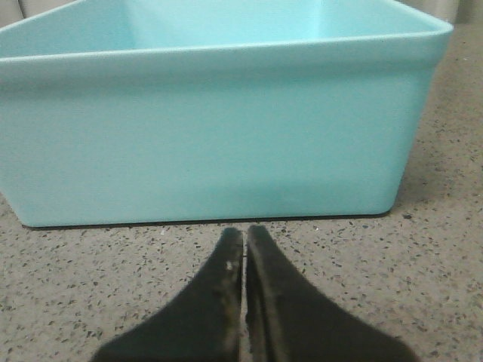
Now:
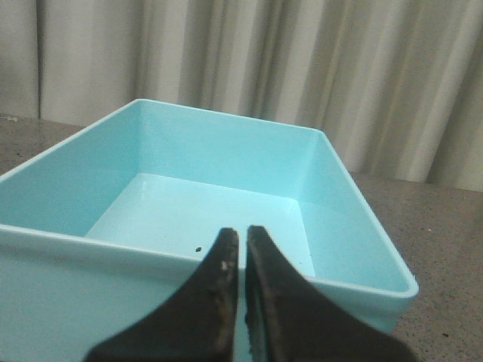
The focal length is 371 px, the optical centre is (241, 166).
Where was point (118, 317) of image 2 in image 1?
[135, 140]
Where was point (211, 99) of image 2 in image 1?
out of view
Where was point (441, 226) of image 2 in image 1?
[478, 54]
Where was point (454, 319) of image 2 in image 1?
out of view
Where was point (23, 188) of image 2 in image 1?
[12, 52]
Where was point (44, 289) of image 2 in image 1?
[54, 125]
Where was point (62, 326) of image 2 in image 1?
[85, 163]
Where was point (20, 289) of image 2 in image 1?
[30, 131]
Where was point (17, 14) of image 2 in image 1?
out of view
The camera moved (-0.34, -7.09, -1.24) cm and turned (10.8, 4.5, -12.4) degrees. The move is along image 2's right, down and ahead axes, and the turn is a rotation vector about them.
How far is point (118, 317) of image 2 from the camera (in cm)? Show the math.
In image 1: (135, 140)
Lens distortion: small
Corrected for the turn = (135, 140) rotated by (-10.8, -4.5, 12.4) degrees = (104, 184)
Parallax in y = 184 − 317 = -133 px
Pixels from centre = 184 − 166 = 18 px
Depth = (focal length × move down − pixels from centre × move ahead) ÷ parallax = (371 × (-7.09) − 18 × (-1.24)) ÷ (-133) = (-2630.39 − (-22.32)) ÷ (-133) = -2608.07 ÷ (-133) = 19.6 cm
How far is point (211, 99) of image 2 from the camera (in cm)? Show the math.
In image 1: out of view, so can't triangulate
Depth by eye ≈ 66.3 cm
